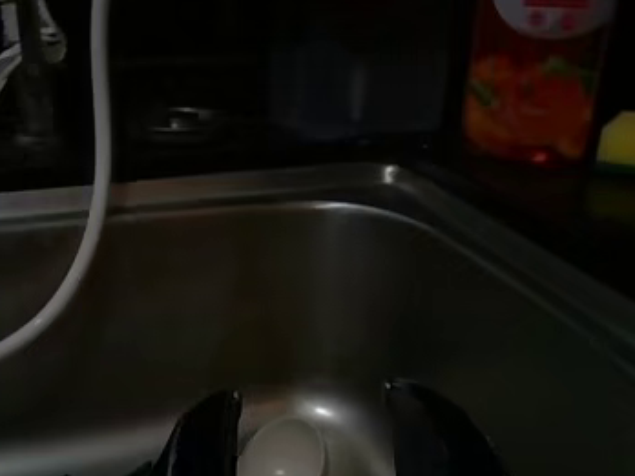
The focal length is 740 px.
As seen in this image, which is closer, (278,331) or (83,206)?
(83,206)

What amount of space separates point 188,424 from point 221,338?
46.5cm

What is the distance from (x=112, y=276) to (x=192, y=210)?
0.238 ft

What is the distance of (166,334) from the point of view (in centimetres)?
53.4

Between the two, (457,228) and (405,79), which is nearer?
(457,228)

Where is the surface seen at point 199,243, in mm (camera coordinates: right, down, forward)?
(-85, 4, 520)

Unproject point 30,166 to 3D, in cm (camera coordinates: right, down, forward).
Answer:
(-19.5, -4.8, 48.8)

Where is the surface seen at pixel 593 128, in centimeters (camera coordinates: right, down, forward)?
(19.1, -7.5, 54.1)

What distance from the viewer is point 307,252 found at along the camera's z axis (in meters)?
0.546

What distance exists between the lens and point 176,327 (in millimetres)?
535

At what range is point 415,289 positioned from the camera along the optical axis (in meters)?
0.512

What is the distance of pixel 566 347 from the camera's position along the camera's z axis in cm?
39.7

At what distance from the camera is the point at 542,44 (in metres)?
0.495

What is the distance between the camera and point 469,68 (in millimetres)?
523

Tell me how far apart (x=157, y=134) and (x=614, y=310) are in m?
0.327

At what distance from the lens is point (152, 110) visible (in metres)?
0.560

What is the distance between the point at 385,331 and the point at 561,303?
0.522 feet

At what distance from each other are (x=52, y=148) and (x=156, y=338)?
15.4 centimetres

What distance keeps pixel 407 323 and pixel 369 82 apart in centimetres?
18.2

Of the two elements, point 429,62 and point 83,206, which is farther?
point 429,62

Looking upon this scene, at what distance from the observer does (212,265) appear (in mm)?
529
